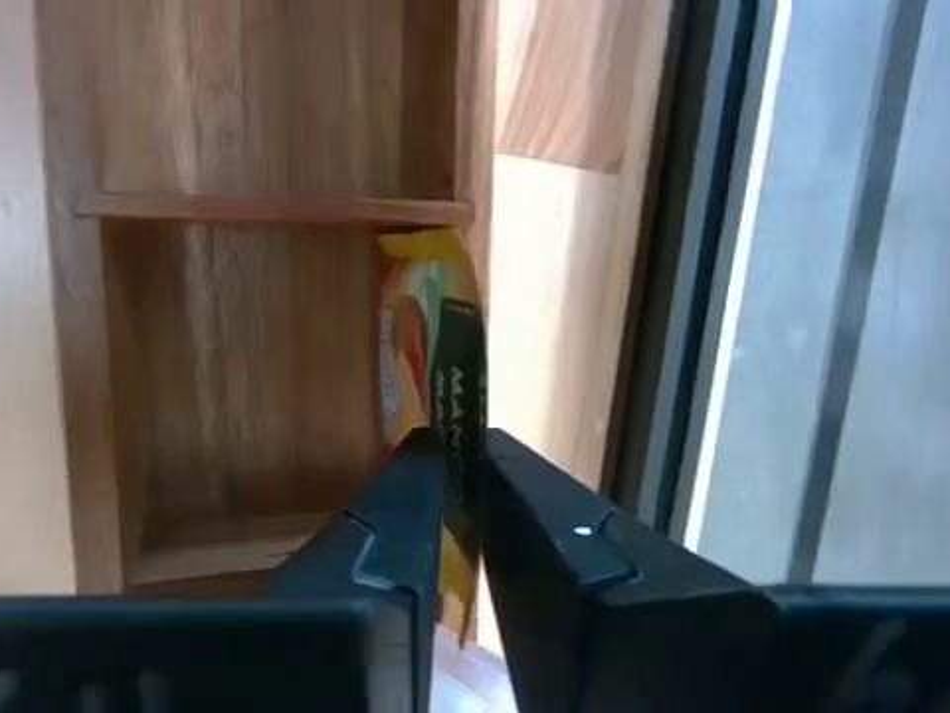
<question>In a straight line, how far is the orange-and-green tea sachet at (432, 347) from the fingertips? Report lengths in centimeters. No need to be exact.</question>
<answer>approx. 2 cm</answer>
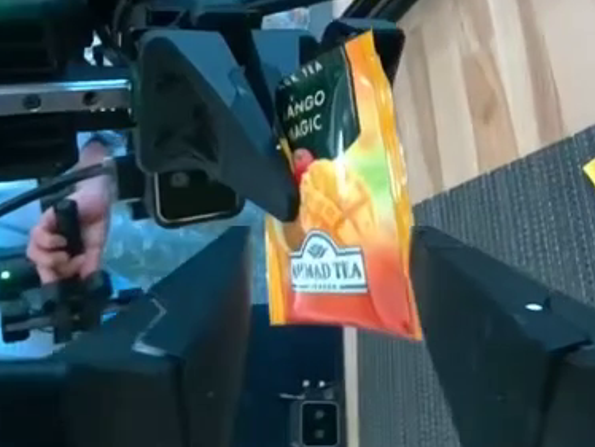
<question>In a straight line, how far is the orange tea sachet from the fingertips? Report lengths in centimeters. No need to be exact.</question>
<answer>approx. 4 cm</answer>
